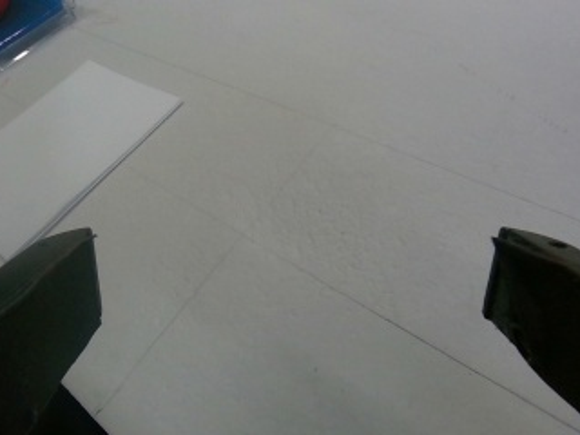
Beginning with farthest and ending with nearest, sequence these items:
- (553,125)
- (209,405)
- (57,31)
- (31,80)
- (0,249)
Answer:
1. (57,31)
2. (31,80)
3. (553,125)
4. (0,249)
5. (209,405)

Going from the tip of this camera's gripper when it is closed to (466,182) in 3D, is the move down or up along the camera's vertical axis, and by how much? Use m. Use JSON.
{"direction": "up", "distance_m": 0.025}

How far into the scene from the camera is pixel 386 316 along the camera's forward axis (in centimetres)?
18.0

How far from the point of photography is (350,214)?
210 mm

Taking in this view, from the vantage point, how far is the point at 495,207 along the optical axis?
0.207 metres

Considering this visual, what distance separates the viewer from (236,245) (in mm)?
205

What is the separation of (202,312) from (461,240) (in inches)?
5.12

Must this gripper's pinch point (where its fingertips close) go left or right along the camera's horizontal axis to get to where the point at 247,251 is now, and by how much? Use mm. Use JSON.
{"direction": "left", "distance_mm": 21}

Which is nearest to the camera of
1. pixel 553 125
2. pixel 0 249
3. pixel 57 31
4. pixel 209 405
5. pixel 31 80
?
pixel 209 405

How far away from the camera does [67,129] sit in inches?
10.35

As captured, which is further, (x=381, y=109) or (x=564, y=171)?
(x=381, y=109)

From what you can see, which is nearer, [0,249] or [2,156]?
[0,249]

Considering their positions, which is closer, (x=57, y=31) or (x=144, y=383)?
(x=144, y=383)

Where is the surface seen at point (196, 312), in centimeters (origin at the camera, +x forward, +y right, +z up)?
(18.6, -4.5, -4.6)

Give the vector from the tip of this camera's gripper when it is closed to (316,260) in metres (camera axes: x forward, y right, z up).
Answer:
(0.084, 0.014, -0.015)

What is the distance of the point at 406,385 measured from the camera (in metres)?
0.164

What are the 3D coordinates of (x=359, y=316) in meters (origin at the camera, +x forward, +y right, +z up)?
(0.180, 0.031, -0.044)

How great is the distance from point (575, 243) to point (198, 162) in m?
0.199

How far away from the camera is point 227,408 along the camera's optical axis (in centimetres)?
16.3

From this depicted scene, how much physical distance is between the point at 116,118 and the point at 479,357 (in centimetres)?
25.4

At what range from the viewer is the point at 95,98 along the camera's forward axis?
280mm

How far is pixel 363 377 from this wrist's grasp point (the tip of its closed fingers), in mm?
86

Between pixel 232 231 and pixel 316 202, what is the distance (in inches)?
1.88

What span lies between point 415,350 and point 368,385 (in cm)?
2.5

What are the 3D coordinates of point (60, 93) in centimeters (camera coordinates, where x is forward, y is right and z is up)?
(28.7, -17.6, 9.6)

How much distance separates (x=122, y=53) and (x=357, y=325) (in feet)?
0.921

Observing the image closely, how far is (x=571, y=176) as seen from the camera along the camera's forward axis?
21.5 centimetres
